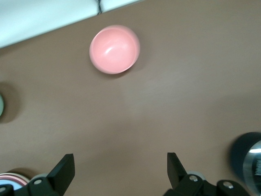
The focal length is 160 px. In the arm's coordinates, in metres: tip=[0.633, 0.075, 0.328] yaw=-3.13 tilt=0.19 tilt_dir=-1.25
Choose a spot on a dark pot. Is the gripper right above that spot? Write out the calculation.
Dark pot: pixel (248, 157)
Spot straight below the gripper: (133, 124)
Error right in the image ≈ 0.296 m
Error up in the image ≈ -0.078 m
Image right, in the arm's axes = (cos(yaw), sin(yaw)) = (cos(-3.13), sin(-3.13)) = (-1.000, -0.012)
Image up, in the arm's axes = (-sin(yaw), cos(yaw)) = (0.012, -1.000)
Move = error right × image right + error up × image up = 0.296 × (-1.000, -0.012) + (-0.078) × (0.012, -1.000) = (-0.297, 0.074) m
Target = tip + move = (0.633, 0.075) + (-0.297, 0.074) = (0.336, 0.149) m
Length of the move = √((-0.297)² + 0.074²) = 0.306 m
Lined up (within 0.02 m)? 0.306 ≥ 0.02, so no
